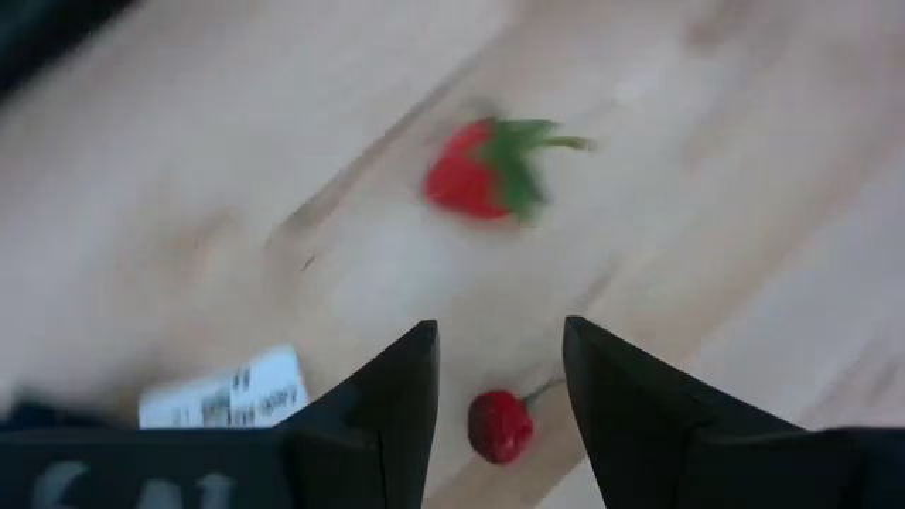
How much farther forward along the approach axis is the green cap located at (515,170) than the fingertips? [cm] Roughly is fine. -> 4 centimetres
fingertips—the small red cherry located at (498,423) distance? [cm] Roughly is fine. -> 4 centimetres
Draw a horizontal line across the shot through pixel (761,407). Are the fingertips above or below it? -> above
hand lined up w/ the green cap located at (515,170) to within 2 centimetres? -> no
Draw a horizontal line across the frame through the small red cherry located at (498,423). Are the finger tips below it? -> no
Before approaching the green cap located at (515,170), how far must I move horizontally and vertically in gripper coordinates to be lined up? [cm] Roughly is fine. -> right 1 centimetre, up 3 centimetres
